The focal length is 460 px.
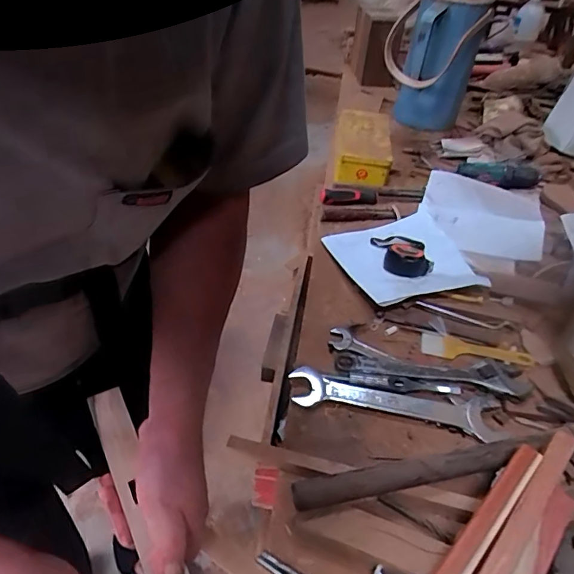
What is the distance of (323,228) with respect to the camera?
829 mm

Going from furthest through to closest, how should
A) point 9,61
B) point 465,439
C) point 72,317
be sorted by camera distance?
point 465,439, point 72,317, point 9,61

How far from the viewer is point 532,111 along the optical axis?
1097 millimetres

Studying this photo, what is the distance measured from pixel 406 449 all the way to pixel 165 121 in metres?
0.428

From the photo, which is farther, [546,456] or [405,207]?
[405,207]

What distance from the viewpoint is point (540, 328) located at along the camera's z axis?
2.088 feet

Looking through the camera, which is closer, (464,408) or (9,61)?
(9,61)

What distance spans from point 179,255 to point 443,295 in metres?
0.449

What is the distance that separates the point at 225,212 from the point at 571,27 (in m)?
2.309

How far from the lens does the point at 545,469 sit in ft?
1.402

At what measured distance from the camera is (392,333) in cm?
63.9

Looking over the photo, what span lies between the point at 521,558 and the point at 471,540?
3.8 centimetres

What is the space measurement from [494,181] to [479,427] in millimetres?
533

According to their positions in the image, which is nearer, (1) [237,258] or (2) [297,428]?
(1) [237,258]

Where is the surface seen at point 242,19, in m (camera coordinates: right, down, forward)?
(-0.025, -0.150, 0.262)

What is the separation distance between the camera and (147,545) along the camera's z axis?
349mm

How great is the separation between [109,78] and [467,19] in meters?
0.956

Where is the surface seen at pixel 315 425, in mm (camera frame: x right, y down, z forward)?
(33, 160, 527)

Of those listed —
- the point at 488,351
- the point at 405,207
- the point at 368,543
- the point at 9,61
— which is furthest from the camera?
the point at 405,207

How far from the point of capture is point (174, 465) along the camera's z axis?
366 millimetres

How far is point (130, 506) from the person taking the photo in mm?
368

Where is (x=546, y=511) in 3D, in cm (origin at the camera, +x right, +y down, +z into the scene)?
(23.0, 19.9, 40.4)

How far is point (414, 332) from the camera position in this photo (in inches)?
25.18
